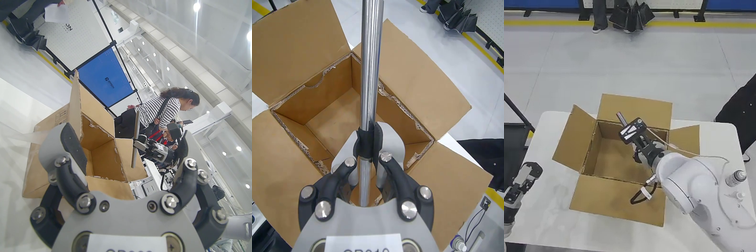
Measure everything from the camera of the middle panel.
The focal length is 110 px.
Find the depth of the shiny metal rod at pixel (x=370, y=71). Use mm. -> 93 millimetres
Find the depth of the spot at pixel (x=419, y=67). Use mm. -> 286 millimetres
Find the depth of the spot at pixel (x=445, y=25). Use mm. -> 1537 millimetres
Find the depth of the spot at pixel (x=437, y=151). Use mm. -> 267 millimetres
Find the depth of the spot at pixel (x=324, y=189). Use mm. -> 65 millimetres
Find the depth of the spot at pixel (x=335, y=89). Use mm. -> 355 millimetres
